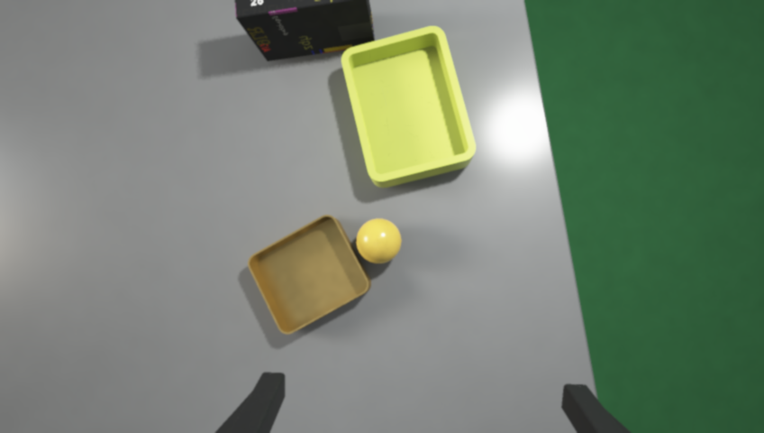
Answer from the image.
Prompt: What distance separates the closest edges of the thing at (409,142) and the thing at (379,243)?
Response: 3.4 cm

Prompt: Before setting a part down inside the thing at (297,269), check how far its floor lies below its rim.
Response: 2.1 cm

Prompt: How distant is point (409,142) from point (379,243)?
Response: 11.1 cm

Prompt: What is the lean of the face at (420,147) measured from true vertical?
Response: 90°

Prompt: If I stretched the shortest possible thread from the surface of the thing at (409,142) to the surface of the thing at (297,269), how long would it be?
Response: 5.1 cm

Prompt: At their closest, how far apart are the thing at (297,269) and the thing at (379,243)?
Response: 0.5 cm

